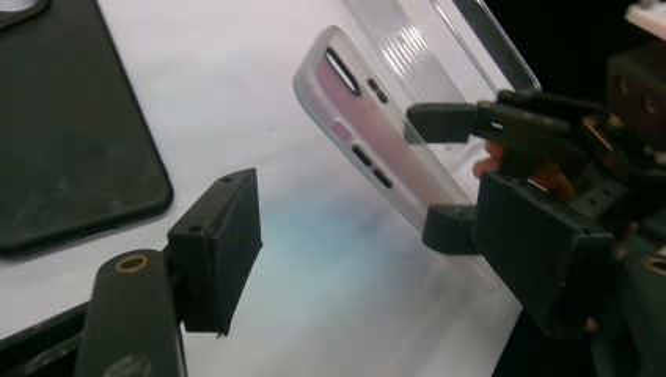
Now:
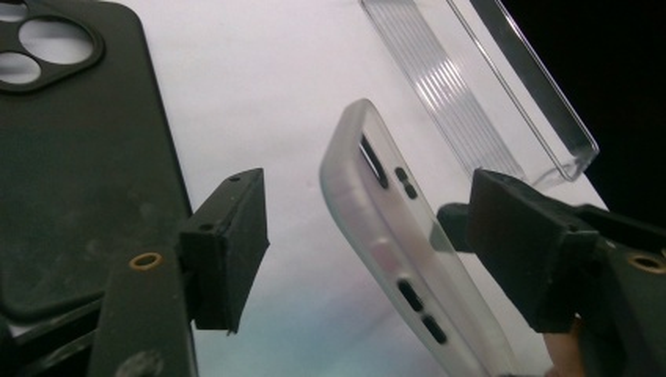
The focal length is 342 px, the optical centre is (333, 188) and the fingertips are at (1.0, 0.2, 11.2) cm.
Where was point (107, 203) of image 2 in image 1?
[73, 145]
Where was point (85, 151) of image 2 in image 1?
[44, 97]
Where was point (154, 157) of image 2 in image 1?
[115, 103]
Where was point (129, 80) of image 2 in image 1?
[81, 29]
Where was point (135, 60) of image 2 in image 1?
[85, 9]
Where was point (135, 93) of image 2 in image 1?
[89, 41]
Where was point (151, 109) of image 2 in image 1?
[107, 56]
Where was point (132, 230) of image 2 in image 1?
[102, 169]
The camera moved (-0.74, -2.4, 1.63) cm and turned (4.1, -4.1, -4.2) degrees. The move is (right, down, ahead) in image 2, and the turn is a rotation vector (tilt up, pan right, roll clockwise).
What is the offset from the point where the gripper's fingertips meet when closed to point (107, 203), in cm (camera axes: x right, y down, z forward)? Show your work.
In image 1: (73, 145)
Lens distortion: small
With the camera's turn undone = (73, 145) rotated by (-4.1, 4.1, 4.2) degrees = (114, 154)
Parallax in y = 154 - 203 = -49 px
Pixels from centre = 154 - 188 = -34 px
Depth = (focal length * move down - pixels from centre * move ahead) / parallax = (342 * (-2.4) - (-34) * 1.63) / (-49) = (-820.8 - (-55.42)) / (-49) = -765.38 / (-49) = 15.6 cm
Right of the camera = (x - centre x) * depth / focal length = (107 - 333) * 15.6 / 342 = -10.3 cm
Down from the camera = (y - centre y) * depth / focal length = (203 - 188) * 15.6 / 342 = 0.7 cm
Offset = (right, down, depth) - fingertips = (-10.3, 0.7, 15.6) - (1.0, 0.2, 11.2) = (-11.3, 0.5, 4.4) cm
Between the fingers? no
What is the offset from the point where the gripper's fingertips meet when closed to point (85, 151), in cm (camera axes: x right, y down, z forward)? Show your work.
In image 1: (44, 97)
Lens distortion: small
With the camera's turn undone = (44, 97) rotated by (-4.1, 4.1, 4.2) degrees = (94, 108)
Parallax in y = 108 - 151 = -43 px
Pixels from centre = 108 - 188 = -80 px
Depth = (focal length * move down - pixels from centre * move ahead) / parallax = (342 * (-2.4) - (-80) * 1.63) / (-43) = (-820.8 - (-130.4)) / (-43) = -690.4 / (-43) = 16.1 cm
Right of the camera = (x - centre x) * depth / focal length = (85 - 333) * 16.1 / 342 = -11.7 cm
Down from the camera = (y - centre y) * depth / focal length = (151 - 188) * 16.1 / 342 = -1.7 cm
Offset = (right, down, depth) - fingertips = (-11.7, -1.7, 16.1) - (1.0, 0.2, 11.2) = (-12.7, -1.9, 4.9) cm
Between the fingers? no
